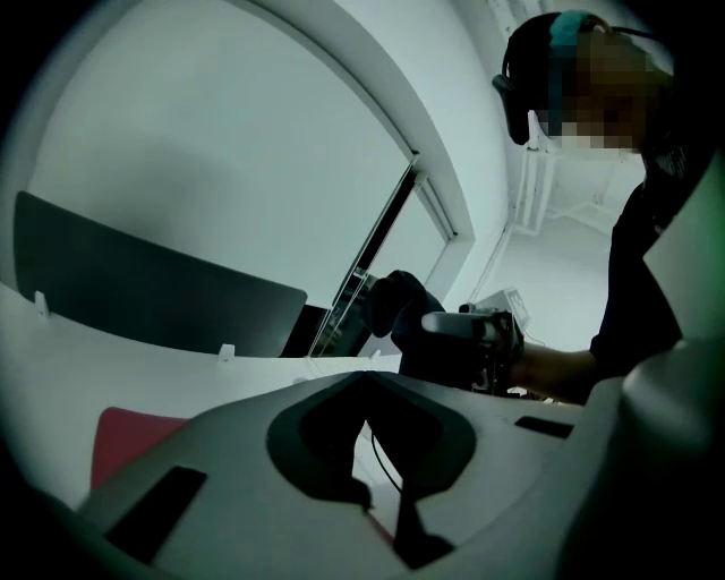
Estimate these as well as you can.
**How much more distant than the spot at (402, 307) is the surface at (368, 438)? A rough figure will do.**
About 19 cm

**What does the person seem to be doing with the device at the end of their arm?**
Holding or operating it, perhaps a hand-held gripper

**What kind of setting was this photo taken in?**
Indoors, in a room with pale walls

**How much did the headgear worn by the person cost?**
Can't tell from the photo

